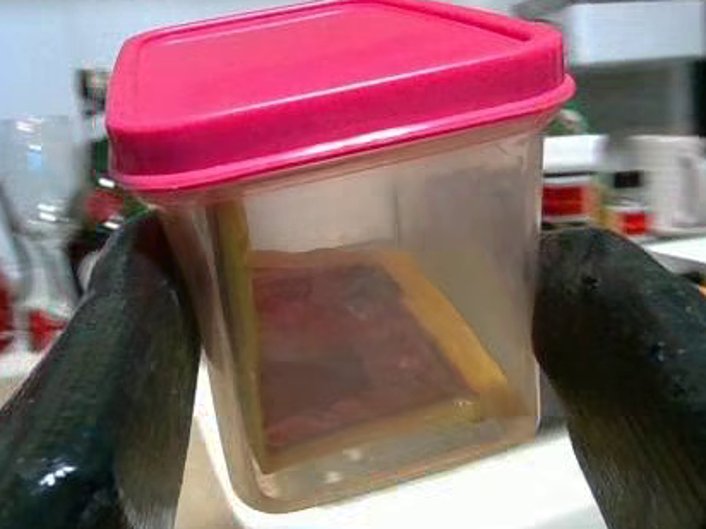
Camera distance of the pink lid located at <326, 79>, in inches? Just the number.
3.1

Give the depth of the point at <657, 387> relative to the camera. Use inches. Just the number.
2.7

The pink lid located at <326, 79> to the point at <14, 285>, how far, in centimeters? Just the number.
59.8

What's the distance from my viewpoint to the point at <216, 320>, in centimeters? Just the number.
9.0

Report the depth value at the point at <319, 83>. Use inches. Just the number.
3.1

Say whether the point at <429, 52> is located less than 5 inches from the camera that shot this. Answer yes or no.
Yes

